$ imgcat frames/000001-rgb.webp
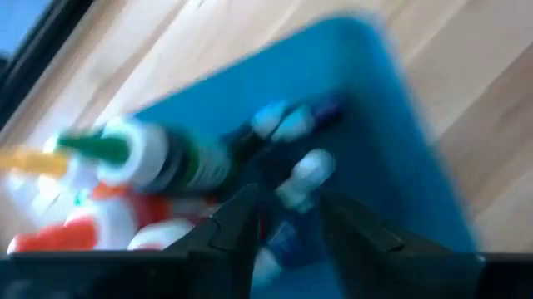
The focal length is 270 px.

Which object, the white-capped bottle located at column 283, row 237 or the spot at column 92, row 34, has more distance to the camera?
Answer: The spot at column 92, row 34.
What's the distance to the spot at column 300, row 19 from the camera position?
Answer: 20.4 cm.
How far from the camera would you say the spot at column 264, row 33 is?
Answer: 21.1 cm.
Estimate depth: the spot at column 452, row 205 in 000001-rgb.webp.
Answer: 10.8 cm.
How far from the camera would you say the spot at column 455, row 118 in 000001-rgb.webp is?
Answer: 16.5 cm.
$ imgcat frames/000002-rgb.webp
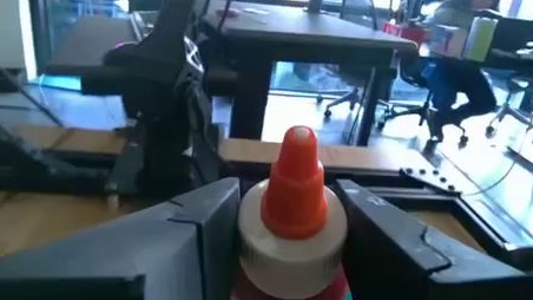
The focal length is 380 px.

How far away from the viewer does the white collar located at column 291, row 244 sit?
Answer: 8.8 cm.
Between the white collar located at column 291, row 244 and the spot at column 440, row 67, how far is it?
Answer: 305.3 cm.
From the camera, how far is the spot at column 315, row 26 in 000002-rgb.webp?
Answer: 91.9 cm.
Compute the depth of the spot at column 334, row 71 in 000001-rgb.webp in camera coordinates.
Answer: 16.3 cm.
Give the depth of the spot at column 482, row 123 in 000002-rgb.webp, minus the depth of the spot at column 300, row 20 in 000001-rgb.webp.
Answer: 317.5 cm.
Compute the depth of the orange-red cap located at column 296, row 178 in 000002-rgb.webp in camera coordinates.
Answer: 8.4 cm.
